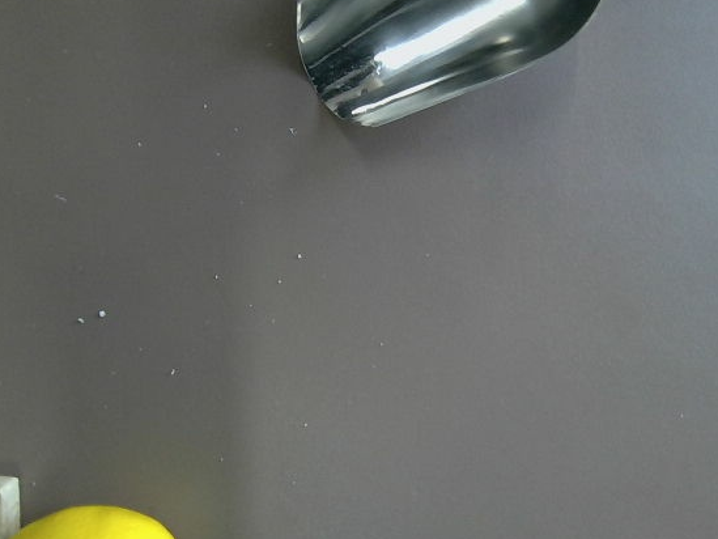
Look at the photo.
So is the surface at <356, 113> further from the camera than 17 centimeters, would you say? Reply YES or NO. YES
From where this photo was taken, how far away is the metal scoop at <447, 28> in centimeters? ~28.0 centimeters
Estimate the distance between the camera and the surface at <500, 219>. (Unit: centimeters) ~31.3 centimeters
